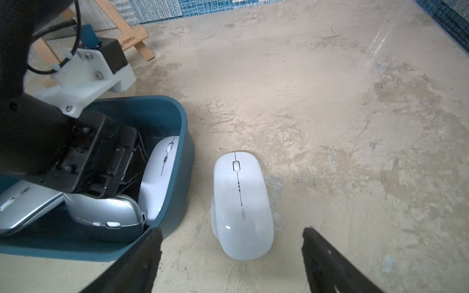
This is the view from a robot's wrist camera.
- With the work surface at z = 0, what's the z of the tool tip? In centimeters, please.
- 9.7 cm
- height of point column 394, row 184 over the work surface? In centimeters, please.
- 0.0 cm
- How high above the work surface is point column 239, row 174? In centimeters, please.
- 2.7 cm
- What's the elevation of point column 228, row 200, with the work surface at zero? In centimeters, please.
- 3.1 cm
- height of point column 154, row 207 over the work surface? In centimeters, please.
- 2.5 cm
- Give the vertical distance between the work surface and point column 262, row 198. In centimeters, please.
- 2.7 cm
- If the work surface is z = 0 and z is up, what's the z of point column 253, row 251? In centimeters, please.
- 1.9 cm
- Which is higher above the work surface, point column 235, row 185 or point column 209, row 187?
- Point column 235, row 185
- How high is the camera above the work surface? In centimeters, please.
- 20.3 cm
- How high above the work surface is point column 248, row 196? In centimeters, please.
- 3.0 cm
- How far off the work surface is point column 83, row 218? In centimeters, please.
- 4.4 cm
